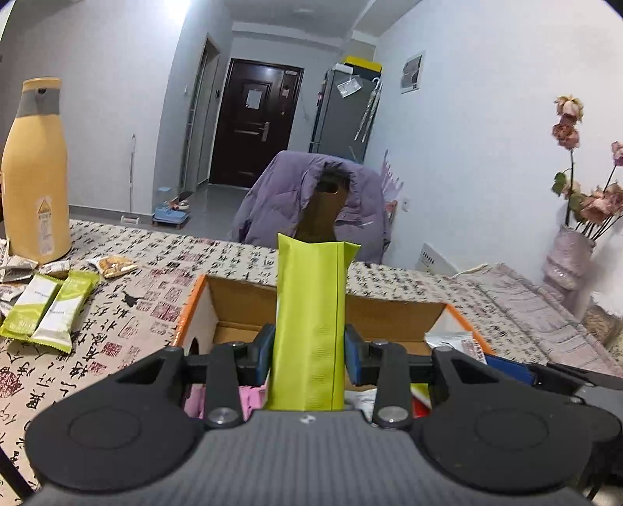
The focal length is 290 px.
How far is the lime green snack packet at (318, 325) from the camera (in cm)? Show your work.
Actual size ~ 3.5 cm
Edges: (275, 322), (345, 328)
Size in the image = sqrt((345 - 275)**2 + (328 - 322)**2) = 70 px
Distance from the camera = focal length * actual size / size in the image = 290 * 3.5 / 70 = 14.5 cm
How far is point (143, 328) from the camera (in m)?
0.304
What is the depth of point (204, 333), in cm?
28.3
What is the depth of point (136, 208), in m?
2.400
